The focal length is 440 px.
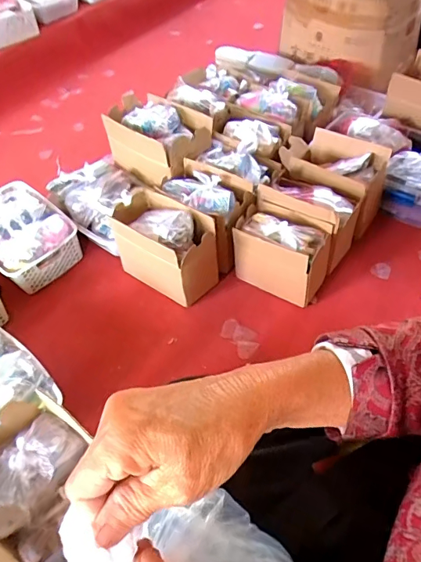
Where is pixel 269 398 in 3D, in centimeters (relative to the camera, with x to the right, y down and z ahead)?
(3.3, 6.6, 24.8)

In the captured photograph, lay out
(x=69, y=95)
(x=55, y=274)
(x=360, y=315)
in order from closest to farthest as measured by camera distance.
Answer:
(x=360, y=315)
(x=55, y=274)
(x=69, y=95)

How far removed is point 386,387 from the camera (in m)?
0.28

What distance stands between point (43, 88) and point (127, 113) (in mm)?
787

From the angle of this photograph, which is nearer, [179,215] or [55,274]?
[179,215]

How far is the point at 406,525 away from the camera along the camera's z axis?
0.24 meters

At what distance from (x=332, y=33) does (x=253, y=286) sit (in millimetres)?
897

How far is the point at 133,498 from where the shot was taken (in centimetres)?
22.5

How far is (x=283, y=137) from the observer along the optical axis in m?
1.08

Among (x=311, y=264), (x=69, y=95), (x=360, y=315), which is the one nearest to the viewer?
(x=311, y=264)

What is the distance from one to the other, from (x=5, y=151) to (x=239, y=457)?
1.52m

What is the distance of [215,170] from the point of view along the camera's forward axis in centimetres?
99.1

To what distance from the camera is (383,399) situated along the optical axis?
0.28 m

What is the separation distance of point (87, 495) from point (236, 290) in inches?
32.08

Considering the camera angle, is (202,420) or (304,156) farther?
(304,156)

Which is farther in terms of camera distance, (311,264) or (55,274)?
(55,274)

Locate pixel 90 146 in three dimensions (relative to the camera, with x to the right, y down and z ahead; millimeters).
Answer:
(-426, -476, 1563)

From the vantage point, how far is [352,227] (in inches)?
38.41

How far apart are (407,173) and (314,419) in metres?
0.89

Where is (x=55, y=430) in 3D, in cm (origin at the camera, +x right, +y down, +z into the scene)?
(-22.6, 21.7, 64.1)

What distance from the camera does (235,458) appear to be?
0.23 metres

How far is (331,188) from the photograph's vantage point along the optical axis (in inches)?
37.84

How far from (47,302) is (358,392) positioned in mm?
934
